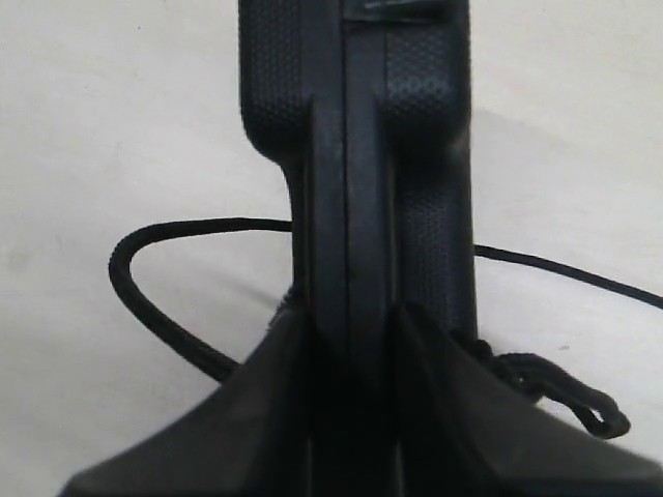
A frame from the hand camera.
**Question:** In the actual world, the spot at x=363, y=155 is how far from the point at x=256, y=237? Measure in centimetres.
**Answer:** 22.6 cm.

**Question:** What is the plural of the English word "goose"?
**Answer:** The plural of "goose" is "geese".

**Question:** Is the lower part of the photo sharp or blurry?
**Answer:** The dark shapes in the lower part of the photo look blurry and out of focus.

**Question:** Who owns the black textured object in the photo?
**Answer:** I can't tell from the photo who owns it.

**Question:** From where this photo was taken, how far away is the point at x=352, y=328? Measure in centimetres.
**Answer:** 10.9 cm.

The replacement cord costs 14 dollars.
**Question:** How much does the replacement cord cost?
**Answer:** The replacement cord costs 14 dollars.

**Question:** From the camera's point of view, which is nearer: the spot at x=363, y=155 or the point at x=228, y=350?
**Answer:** The spot at x=363, y=155.

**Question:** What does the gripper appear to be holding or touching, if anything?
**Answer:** Possibly a black textured object with a cord

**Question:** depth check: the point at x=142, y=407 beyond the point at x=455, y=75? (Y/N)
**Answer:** Y.

